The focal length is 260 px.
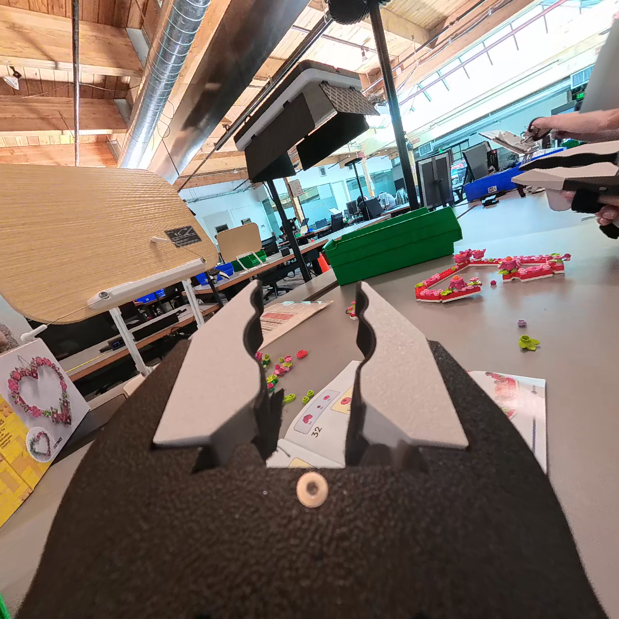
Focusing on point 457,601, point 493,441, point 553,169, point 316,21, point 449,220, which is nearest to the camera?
point 457,601

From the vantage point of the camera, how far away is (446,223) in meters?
0.545

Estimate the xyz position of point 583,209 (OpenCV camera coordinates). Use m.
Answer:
(0.336, -0.122, 0.319)

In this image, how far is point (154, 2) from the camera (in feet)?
8.219

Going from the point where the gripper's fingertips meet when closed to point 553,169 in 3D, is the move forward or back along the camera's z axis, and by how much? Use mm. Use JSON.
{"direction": "forward", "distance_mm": 174}

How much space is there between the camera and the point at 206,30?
2.403 m

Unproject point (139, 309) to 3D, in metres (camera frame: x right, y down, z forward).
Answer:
(-2.166, 0.002, 3.314)

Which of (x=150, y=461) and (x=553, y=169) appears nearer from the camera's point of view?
(x=150, y=461)

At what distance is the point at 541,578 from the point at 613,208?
1.473 feet

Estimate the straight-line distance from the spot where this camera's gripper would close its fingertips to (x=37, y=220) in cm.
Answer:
44.1

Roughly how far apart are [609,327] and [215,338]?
0.316m

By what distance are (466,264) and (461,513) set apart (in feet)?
1.665

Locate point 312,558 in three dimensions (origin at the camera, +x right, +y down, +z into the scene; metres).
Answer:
(0.000, 0.040, 0.042)

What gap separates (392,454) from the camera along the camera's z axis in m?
0.067

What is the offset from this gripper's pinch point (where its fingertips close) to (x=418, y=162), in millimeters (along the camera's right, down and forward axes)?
(700, -928, 1508)

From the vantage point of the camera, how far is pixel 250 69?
2362mm

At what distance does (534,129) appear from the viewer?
3.884 feet

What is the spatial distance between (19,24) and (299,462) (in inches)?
161.76

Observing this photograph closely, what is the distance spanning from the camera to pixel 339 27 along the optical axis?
12.413ft

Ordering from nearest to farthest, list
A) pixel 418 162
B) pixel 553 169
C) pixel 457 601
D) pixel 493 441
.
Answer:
pixel 457 601
pixel 493 441
pixel 553 169
pixel 418 162

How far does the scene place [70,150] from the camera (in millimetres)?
4197

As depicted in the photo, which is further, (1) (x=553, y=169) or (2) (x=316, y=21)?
(2) (x=316, y=21)

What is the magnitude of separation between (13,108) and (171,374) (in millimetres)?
5093

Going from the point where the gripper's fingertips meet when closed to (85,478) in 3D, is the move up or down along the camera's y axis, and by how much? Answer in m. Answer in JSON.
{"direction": "down", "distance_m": 0.051}

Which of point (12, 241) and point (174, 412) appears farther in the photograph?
point (12, 241)

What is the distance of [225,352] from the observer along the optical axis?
87mm

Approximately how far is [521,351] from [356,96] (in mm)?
599
